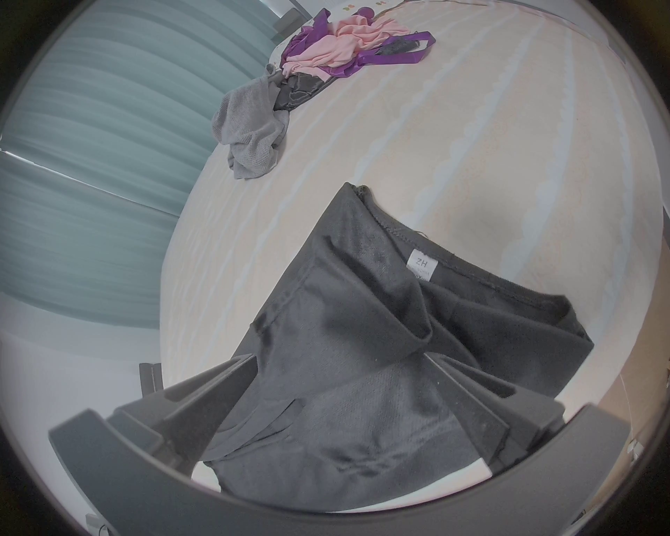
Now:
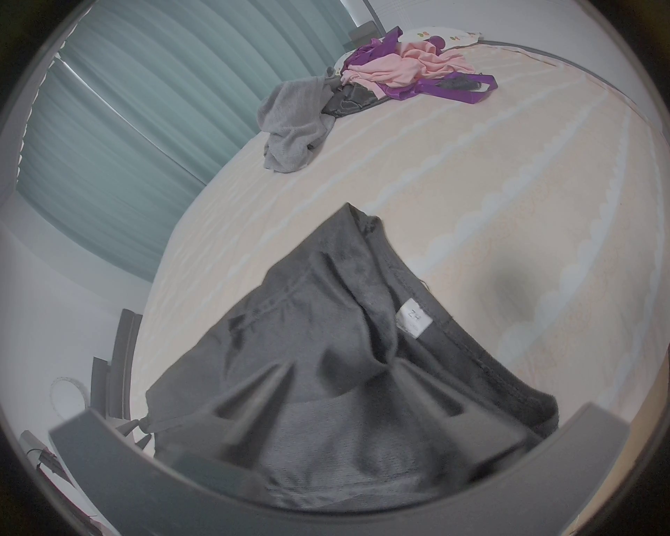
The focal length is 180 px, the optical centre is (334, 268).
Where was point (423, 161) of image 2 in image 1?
[386, 128]
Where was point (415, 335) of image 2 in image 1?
[427, 278]
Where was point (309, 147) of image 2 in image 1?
[273, 146]
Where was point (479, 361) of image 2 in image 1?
[489, 283]
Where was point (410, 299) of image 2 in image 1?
[414, 250]
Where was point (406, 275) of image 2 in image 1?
[403, 231]
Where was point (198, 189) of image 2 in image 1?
[173, 223]
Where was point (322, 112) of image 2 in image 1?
[275, 109]
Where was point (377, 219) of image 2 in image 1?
[365, 187]
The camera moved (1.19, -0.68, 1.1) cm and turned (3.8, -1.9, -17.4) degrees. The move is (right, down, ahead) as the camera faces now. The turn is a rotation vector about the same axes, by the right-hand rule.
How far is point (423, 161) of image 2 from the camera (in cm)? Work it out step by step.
Match in image 1: (386, 128)
Lens distortion: too large to triangulate
Estimated depth ≈ 15.7 cm
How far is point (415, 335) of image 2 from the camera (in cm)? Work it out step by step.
Match in image 1: (427, 278)
Lens distortion: too large to triangulate
Estimated depth ≈ 10.0 cm
